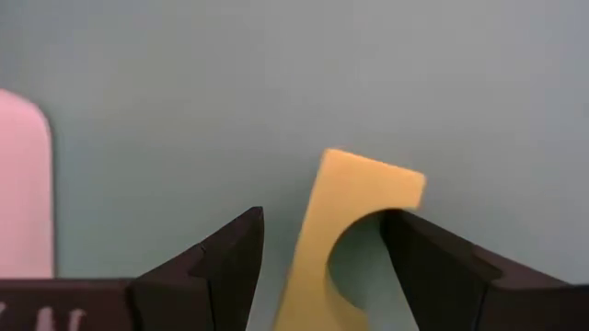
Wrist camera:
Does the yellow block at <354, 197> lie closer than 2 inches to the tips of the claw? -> Yes.
